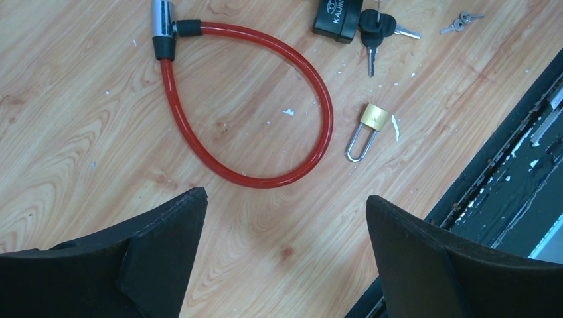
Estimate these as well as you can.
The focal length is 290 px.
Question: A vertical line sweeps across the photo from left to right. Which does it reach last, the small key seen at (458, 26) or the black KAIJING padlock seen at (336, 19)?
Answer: the small key

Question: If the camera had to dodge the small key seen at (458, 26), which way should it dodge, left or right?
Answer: left

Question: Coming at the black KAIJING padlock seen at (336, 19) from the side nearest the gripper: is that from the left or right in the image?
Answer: left

